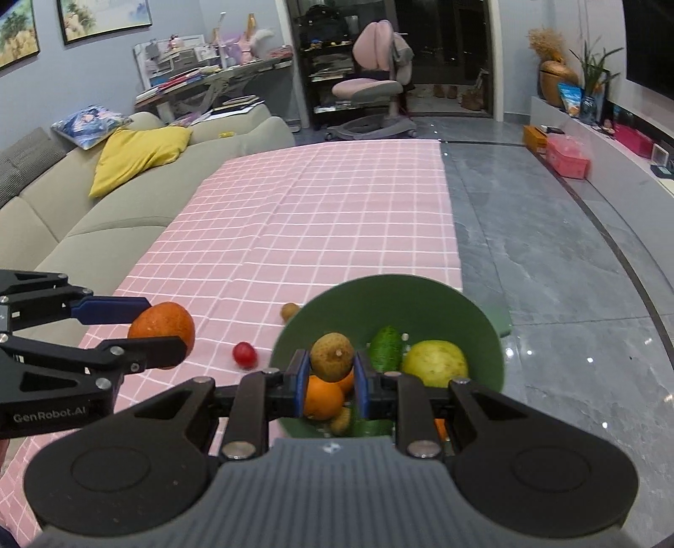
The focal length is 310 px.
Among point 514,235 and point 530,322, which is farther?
point 514,235

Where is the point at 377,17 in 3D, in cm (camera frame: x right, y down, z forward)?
(37.0, -226.1, 195.5)

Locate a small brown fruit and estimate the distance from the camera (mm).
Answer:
(332, 356), 136 mm

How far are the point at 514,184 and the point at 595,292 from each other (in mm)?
788

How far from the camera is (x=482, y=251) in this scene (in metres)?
1.061

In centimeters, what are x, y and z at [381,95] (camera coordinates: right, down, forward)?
(32.3, -126.6, 183.7)

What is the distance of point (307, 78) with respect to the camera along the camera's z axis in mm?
2283

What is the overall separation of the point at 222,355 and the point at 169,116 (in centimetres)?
186.8

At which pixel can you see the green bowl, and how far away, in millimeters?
(464,312), 281 millimeters

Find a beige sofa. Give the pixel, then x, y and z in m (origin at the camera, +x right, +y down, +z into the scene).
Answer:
[105,219], at (-0.756, -0.212, 0.832)

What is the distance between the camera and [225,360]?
0.371m

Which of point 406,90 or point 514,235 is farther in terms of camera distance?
point 406,90

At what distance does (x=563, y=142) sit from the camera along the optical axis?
1373 mm

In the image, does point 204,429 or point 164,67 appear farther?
point 164,67

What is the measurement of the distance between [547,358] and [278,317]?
73.6cm

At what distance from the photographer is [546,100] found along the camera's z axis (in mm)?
1643

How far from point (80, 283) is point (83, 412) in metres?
0.718

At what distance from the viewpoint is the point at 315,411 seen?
0.258 metres

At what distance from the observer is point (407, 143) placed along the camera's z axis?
820mm

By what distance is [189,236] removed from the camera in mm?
626

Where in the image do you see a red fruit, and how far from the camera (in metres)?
(244, 354), 0.348 metres
